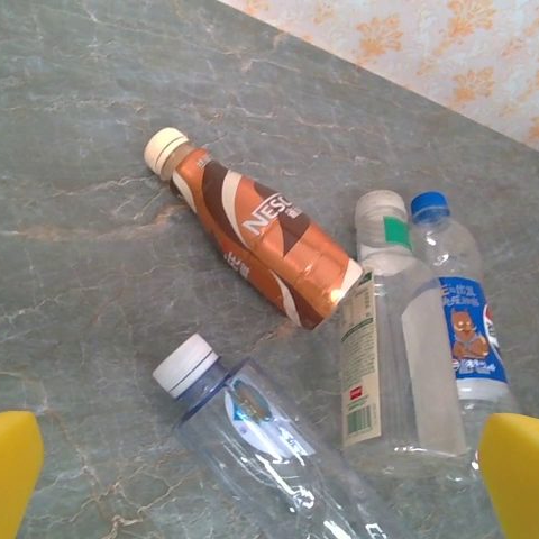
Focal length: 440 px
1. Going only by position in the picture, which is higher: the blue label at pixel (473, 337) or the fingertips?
The blue label at pixel (473, 337).
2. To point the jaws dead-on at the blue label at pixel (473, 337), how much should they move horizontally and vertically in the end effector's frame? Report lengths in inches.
Right: 5.8 in / down: 4.0 in.
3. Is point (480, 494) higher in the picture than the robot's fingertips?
No.
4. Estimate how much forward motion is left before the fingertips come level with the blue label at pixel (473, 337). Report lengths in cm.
18.5 cm.
